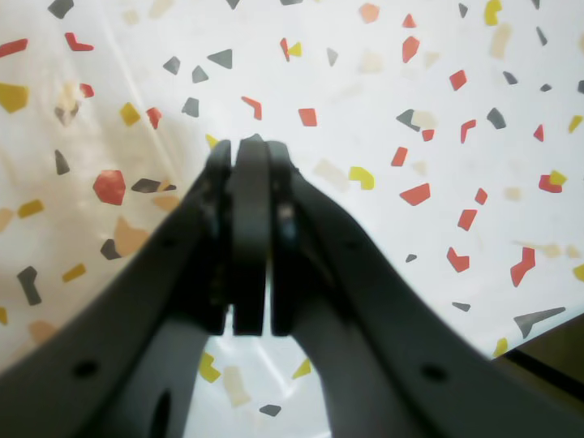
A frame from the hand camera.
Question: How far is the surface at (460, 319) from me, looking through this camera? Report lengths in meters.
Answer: 0.204 meters

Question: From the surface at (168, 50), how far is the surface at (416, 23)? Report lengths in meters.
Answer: 0.109 meters

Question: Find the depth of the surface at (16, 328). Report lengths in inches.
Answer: 6.4 inches

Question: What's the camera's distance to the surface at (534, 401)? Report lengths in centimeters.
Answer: 5.7 centimeters

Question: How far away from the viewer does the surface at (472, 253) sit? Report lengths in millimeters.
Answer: 207 millimeters

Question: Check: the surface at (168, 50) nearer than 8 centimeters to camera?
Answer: No

